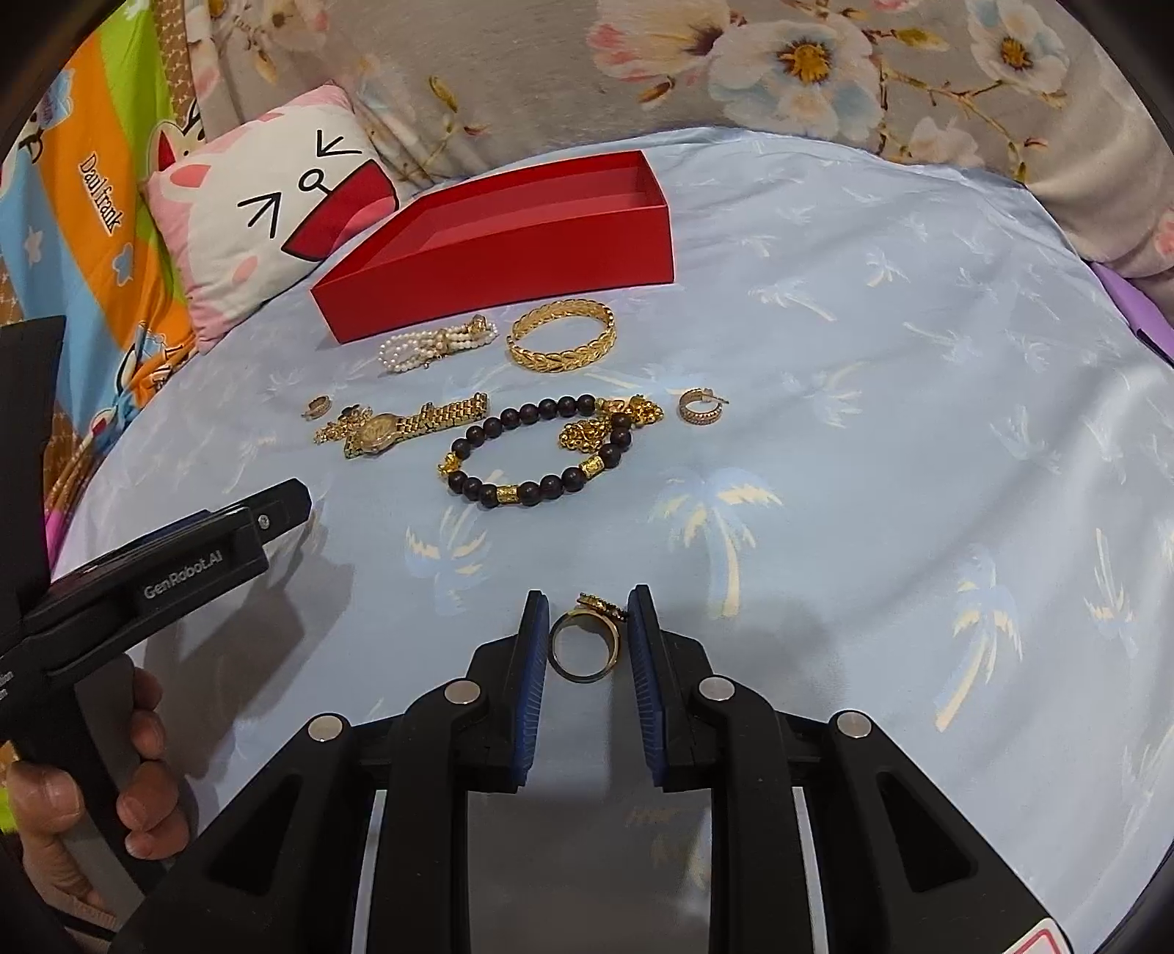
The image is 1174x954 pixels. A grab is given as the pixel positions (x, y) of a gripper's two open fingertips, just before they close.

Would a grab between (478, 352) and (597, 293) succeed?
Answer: No

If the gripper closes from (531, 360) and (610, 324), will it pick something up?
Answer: No

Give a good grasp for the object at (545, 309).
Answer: [[491, 354], [635, 318]]

